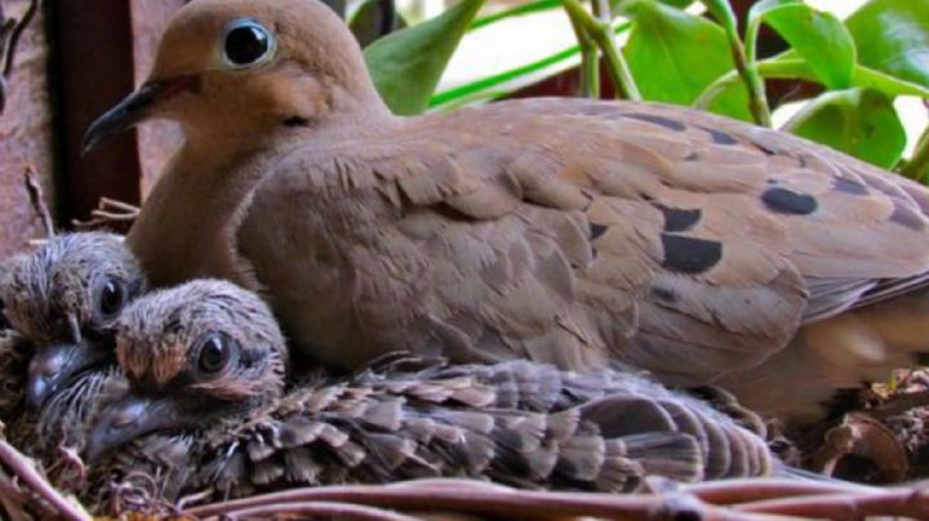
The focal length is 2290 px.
### Say how far the brown bird at <387, 415> is from point <149, 325>. Roughly is fine.
About 4cm.

### how much further is point <874, 22> than point <572, 321> from the cam
Roughly is fine.
About 10cm.

### From where the camera sits, does point <349, 107> lie nearer than the brown bird at <387, 415>? Reply YES or NO.
NO.

### distance from point <349, 107> to point <874, 22>? Roughly is fine.
About 12cm.

